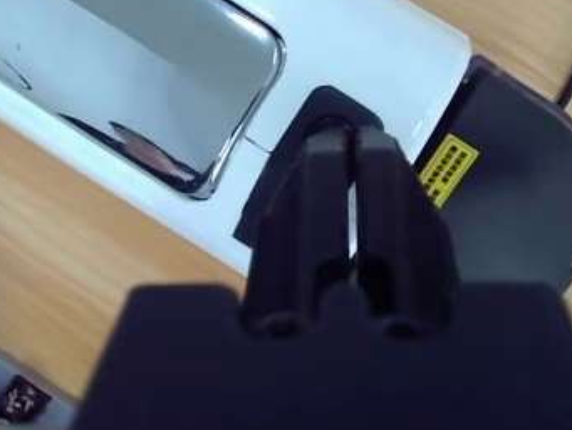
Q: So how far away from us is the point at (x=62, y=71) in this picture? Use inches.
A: Maybe 5 inches.
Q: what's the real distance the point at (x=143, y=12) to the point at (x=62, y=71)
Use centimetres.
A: About 3 centimetres apart.
